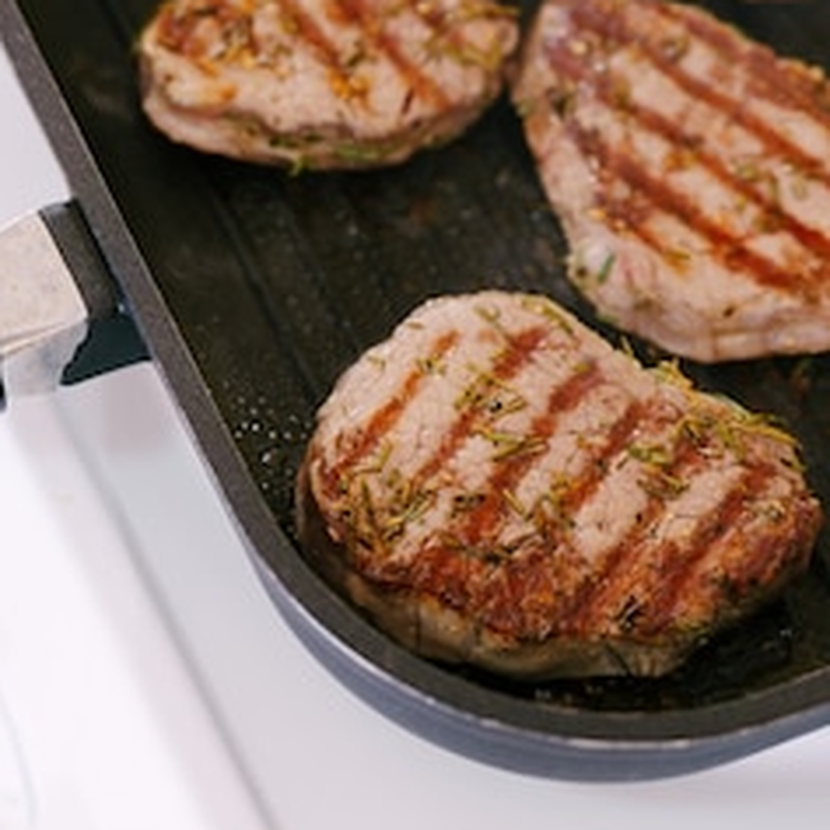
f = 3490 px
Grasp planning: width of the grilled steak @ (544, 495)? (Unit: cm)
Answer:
7.0 cm
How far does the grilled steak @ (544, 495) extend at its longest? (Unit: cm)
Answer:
10.0 cm
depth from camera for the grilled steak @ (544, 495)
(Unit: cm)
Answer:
68.5 cm
